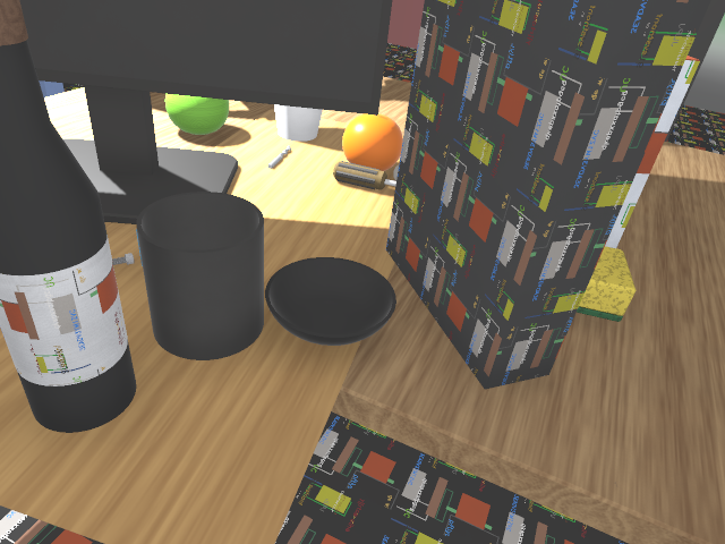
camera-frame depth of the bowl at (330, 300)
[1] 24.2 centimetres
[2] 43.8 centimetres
2
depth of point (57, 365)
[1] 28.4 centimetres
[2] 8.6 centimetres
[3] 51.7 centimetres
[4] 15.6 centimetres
1
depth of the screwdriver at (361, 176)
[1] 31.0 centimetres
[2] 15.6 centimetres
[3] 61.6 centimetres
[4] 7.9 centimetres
3
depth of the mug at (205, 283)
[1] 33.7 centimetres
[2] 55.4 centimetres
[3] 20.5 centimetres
1
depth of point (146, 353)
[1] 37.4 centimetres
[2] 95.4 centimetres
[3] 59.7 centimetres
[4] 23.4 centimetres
1
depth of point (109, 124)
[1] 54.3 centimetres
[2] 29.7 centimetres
1
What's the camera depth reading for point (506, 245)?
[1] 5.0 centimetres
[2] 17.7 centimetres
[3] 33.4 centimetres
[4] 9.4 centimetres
3
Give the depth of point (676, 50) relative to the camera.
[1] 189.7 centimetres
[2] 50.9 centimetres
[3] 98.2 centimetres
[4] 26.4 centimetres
4
